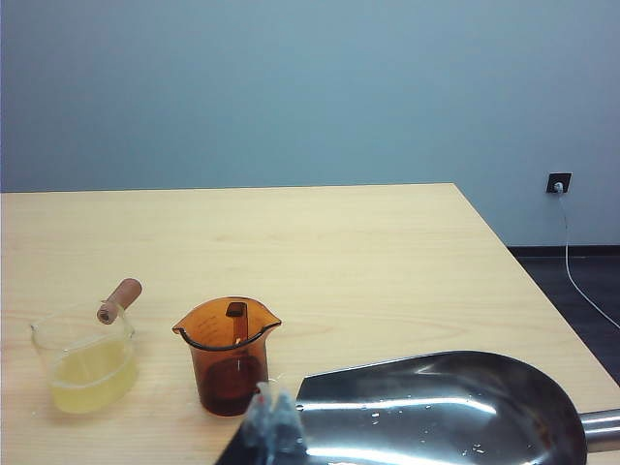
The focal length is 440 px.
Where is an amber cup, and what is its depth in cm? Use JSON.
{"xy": [228, 353], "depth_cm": 27.9}
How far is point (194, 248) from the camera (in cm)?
53.3
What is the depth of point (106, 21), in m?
1.505
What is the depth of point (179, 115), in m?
1.640
